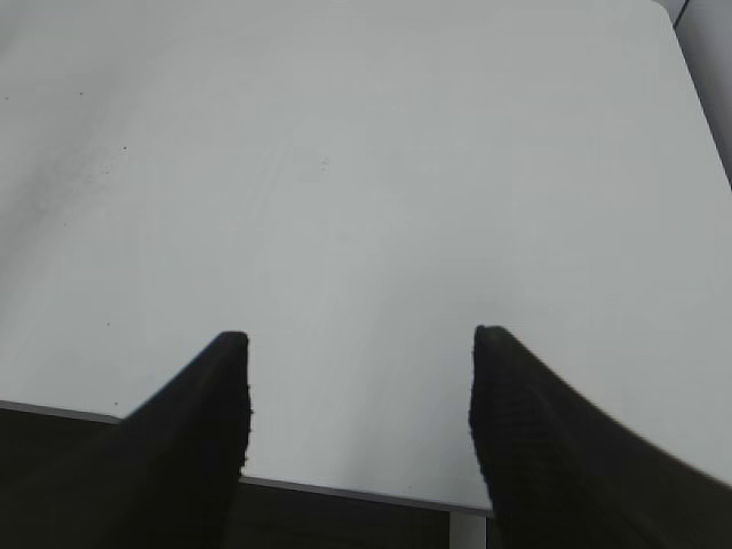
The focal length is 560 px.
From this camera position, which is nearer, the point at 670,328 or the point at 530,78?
the point at 670,328

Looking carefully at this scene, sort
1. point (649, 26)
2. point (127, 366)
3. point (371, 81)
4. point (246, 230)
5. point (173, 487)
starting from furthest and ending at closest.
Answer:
point (649, 26) > point (371, 81) > point (246, 230) > point (127, 366) > point (173, 487)

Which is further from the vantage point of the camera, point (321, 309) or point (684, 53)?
point (684, 53)

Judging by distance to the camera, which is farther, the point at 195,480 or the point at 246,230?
the point at 246,230

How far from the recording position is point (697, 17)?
2.036 ft

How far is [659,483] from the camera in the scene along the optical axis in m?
0.067

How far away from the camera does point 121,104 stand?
52.1cm

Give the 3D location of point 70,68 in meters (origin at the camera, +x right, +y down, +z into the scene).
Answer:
(-0.291, -0.182, 0.552)

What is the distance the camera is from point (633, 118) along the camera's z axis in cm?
52.5

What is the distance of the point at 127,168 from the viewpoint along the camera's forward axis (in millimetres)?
473

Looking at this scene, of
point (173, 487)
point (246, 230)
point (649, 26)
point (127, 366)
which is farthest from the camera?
point (649, 26)

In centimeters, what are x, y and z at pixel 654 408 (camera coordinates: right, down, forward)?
(18.2, 9.8, 36.1)

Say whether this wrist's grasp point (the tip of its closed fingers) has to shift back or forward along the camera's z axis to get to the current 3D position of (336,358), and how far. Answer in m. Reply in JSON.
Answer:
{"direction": "forward", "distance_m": 0.254}

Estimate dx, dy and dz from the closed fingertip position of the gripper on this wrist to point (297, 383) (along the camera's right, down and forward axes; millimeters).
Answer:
(-45, 58, 243)

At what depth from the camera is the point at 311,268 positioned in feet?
1.368

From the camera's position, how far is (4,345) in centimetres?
37.5

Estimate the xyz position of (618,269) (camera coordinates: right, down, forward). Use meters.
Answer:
(0.187, 0.011, 0.424)

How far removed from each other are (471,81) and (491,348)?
49.0cm

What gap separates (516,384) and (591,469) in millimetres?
23

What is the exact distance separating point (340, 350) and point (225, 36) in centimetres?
38.4

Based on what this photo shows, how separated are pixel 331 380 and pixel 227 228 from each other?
0.152 meters

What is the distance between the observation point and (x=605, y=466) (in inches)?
2.80

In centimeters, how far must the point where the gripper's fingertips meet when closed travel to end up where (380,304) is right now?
27.9

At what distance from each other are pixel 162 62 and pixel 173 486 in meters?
0.562

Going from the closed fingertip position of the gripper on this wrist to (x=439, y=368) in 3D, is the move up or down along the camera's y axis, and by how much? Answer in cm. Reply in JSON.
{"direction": "down", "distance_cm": 5.0}

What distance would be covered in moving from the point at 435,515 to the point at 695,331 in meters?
0.221

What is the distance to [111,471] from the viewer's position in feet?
0.232
